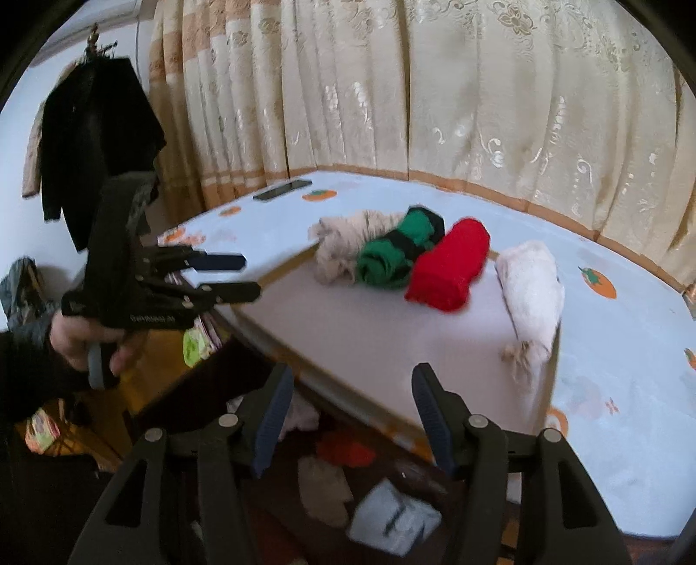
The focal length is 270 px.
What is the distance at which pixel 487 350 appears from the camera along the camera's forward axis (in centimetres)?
23.8

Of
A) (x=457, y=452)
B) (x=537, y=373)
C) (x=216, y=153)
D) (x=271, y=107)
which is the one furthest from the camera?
(x=216, y=153)

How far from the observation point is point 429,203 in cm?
54.0

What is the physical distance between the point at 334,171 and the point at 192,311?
0.758m

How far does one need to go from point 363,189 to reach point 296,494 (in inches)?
25.18

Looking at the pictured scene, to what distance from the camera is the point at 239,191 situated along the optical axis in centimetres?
103.8

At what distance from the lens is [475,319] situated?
10.59 inches

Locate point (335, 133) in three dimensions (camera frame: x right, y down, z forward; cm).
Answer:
(-4.7, -49.2, 68.5)

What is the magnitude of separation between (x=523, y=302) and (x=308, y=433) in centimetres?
31.1

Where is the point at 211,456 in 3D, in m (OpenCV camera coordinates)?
(-0.038, 0.043, 0.056)

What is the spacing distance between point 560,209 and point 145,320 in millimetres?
704

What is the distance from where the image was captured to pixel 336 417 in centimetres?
21.0

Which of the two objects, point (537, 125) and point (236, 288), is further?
point (537, 125)

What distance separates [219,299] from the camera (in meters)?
0.191

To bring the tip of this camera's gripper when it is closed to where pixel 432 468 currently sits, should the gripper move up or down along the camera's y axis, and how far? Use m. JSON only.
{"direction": "down", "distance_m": 0.089}

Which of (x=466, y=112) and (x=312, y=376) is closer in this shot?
(x=312, y=376)

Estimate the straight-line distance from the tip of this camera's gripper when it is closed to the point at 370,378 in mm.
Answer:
104

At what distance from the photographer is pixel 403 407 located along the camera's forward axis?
7.93 inches

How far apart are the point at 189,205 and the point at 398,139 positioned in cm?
138.6

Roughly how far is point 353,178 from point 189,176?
3.738 ft

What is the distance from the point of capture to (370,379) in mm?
225

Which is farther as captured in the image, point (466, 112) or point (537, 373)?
point (466, 112)

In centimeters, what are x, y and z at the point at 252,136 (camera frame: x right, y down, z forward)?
(-36.3, -60.4, 80.9)

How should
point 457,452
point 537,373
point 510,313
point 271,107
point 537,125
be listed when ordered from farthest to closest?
point 271,107, point 537,125, point 510,313, point 537,373, point 457,452

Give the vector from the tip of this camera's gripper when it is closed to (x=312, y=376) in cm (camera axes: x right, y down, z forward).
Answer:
(-3.4, 3.0, 9.3)

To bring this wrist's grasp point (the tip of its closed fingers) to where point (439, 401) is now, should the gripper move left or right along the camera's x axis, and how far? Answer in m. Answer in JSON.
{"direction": "right", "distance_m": 0.030}

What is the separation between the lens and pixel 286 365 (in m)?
0.108
